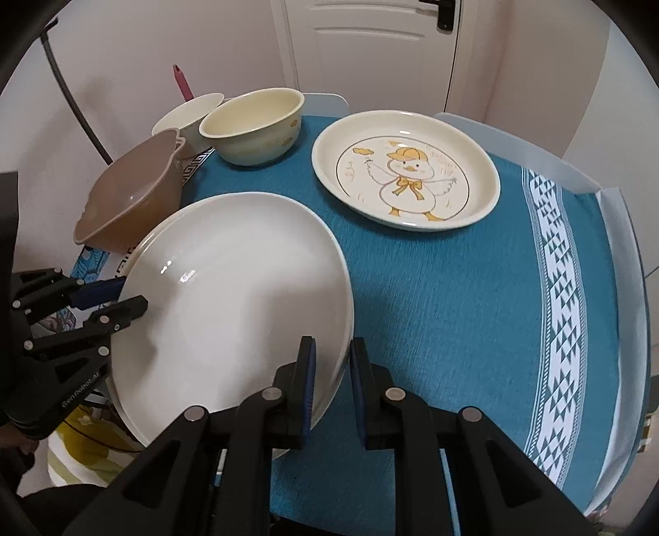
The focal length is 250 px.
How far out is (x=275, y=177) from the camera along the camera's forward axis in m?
0.235

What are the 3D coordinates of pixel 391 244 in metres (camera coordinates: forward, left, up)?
(0.192, -0.049, 0.026)

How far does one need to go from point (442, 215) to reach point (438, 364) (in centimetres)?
12.2

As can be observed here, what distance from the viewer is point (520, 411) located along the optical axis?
0.126 metres

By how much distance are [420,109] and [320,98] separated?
3.600 ft

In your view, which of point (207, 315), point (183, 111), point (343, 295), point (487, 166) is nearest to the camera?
point (343, 295)

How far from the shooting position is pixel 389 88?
38.51 inches

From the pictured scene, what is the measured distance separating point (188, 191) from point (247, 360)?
0.683ft

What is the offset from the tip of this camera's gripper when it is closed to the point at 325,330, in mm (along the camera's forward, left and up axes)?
(5, 3, 9)

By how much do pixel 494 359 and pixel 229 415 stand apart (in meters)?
0.169

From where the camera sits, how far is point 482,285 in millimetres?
170

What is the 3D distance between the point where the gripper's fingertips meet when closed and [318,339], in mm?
9

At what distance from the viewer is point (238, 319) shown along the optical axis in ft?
0.526

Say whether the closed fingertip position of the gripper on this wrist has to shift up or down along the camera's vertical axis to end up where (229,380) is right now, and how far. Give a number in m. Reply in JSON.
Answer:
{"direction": "down", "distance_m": 0.029}

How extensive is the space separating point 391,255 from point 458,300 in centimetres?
6.1

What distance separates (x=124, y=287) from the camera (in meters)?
0.140

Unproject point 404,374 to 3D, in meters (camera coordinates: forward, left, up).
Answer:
(0.151, -0.049, -0.062)

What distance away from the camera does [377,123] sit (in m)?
0.239

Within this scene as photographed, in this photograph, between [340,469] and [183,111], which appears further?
[183,111]

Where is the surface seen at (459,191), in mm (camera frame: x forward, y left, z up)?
(205, -122, 81)

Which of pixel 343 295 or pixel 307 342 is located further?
pixel 343 295

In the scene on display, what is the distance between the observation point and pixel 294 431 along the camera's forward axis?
0.063 m

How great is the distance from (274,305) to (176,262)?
88mm

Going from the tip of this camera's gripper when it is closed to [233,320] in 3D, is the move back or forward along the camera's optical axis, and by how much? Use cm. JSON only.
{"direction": "forward", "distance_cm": 3.1}

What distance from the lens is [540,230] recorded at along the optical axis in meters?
0.185

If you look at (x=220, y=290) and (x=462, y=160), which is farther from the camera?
(x=462, y=160)

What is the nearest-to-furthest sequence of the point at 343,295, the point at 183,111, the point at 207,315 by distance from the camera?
the point at 343,295 < the point at 207,315 < the point at 183,111
